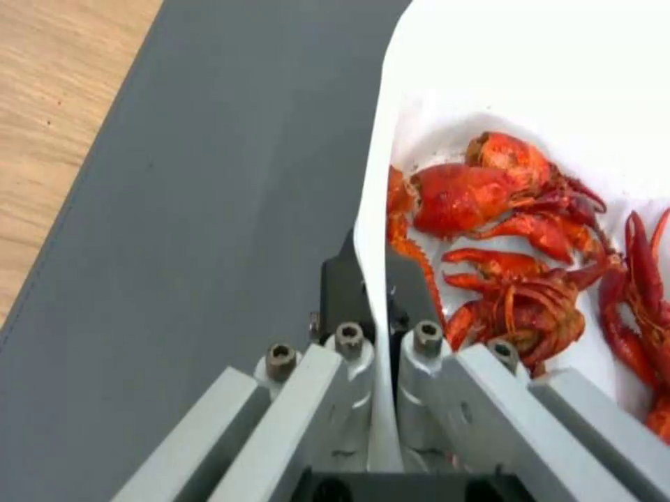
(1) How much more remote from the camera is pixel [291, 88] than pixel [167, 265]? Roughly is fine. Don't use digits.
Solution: Five centimetres.
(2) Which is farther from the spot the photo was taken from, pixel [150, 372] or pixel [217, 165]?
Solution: Pixel [217, 165].
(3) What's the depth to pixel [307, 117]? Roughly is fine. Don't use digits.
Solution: Twenty-one centimetres.
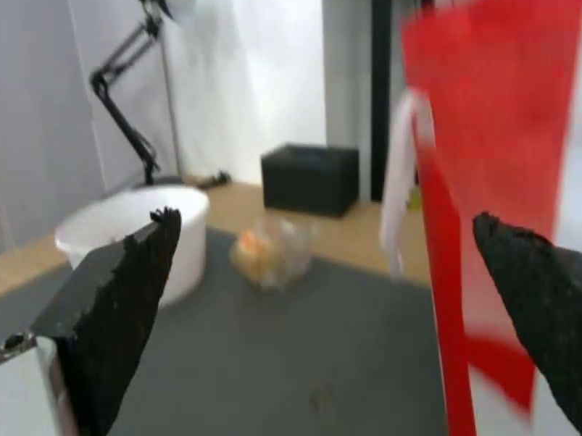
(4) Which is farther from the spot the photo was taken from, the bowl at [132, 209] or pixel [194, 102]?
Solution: Pixel [194, 102].
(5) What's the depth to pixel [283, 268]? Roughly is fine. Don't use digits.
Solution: Fifty-six centimetres.
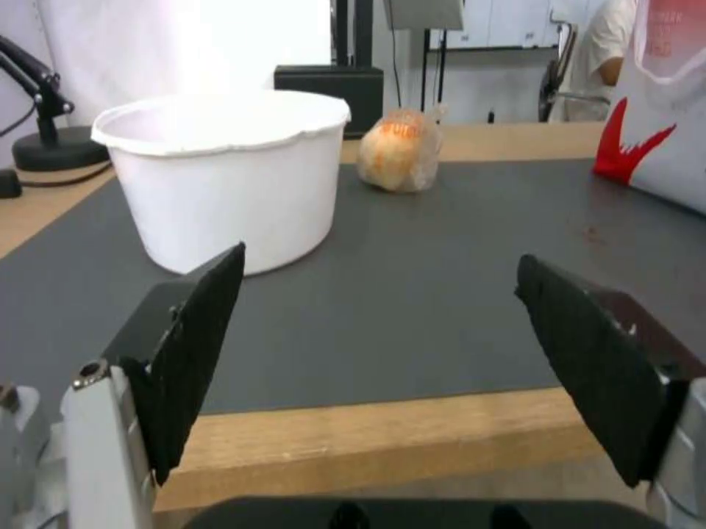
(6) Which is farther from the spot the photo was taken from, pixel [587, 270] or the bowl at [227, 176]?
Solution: Pixel [587, 270].
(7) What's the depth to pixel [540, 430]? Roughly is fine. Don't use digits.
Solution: Twenty centimetres.
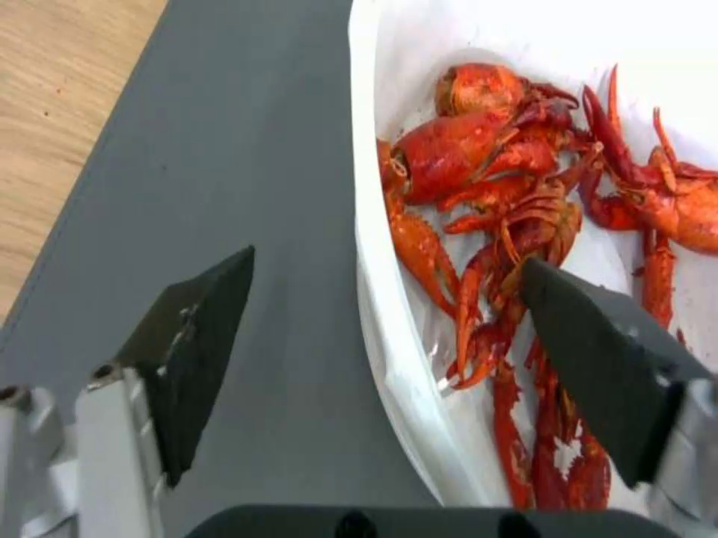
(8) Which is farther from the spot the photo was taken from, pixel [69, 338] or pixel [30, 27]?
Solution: Pixel [30, 27].
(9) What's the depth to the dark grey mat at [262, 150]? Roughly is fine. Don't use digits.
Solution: Eighteen centimetres.
